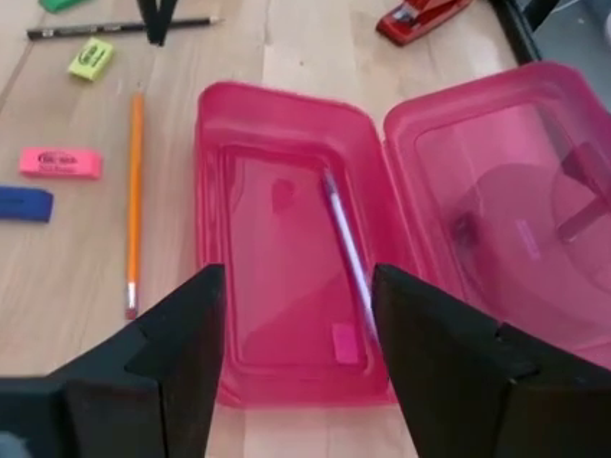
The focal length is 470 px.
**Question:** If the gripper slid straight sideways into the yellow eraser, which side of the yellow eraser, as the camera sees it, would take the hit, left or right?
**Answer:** Right

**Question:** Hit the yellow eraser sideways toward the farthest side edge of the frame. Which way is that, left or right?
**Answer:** Right

